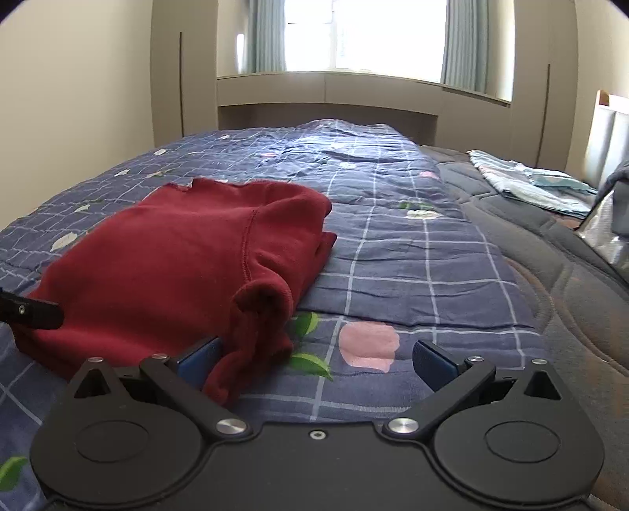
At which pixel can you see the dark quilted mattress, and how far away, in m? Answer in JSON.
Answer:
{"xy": [550, 251], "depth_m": 0.378}

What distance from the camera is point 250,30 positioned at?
5.257 ft

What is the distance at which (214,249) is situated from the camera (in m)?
0.20

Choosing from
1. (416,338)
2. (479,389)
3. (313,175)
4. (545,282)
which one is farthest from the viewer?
(313,175)

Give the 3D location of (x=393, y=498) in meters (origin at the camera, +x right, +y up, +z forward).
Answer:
(0.012, -0.037, 0.036)

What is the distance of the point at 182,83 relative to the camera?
1.50 m

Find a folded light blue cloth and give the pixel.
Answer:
[531,184]

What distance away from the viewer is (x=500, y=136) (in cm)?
141.3

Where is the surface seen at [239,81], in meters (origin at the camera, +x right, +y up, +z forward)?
(-0.493, 1.161, 1.497)

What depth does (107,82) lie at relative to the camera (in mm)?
1133

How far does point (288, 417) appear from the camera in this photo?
0.13 m

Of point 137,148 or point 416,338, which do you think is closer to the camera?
point 416,338

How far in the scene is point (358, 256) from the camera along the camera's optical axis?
0.27 meters

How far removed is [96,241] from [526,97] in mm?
2052

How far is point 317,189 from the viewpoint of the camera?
1.432 ft

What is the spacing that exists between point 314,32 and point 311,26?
68 millimetres

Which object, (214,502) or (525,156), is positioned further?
(525,156)

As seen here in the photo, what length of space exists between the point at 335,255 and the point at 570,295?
31.6 centimetres

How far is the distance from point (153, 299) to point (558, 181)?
3.495 ft
